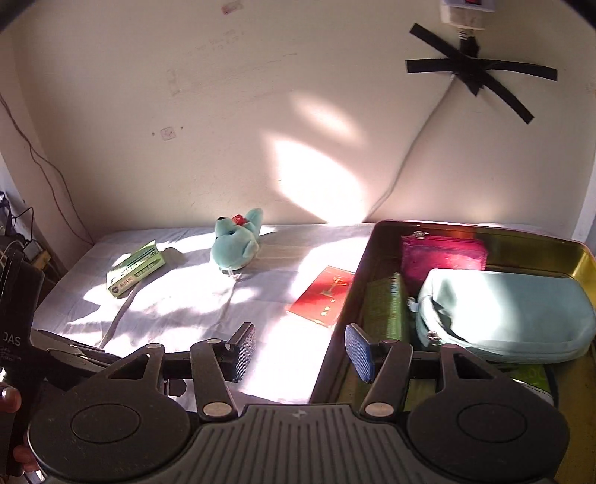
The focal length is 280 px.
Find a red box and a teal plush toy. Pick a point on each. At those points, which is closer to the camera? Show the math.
Red box: pixel (324, 294), depth ≈ 31.6 cm
Teal plush toy: pixel (234, 245), depth ≈ 39.2 cm
Depths: 31.6 < 39.2
Closer to the camera: red box
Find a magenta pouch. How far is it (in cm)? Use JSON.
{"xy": [443, 253], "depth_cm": 26.9}
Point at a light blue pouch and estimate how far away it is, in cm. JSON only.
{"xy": [510, 316], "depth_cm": 20.6}
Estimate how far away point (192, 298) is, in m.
0.387
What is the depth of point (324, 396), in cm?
19.9
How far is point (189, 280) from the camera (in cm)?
42.3
